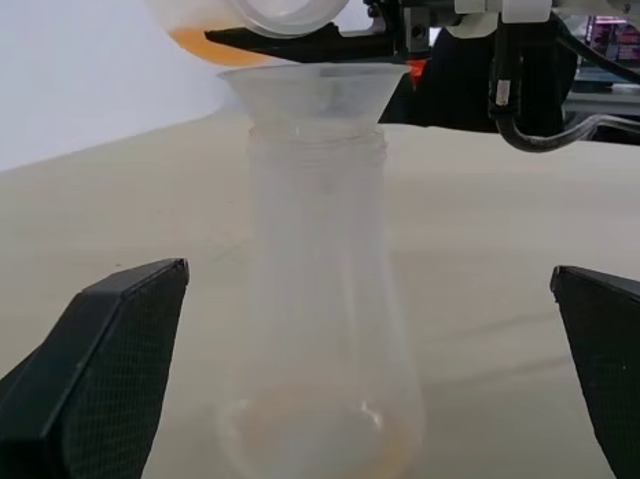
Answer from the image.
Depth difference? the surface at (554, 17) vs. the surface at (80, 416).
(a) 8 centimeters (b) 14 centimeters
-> (b)
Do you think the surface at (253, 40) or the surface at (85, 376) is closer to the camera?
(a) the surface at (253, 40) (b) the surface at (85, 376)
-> (b)
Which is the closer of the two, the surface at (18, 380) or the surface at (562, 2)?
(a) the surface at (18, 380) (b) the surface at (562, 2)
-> (a)
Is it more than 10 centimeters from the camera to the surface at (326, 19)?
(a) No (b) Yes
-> (b)
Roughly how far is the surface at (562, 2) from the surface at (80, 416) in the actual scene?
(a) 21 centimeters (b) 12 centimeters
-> (a)
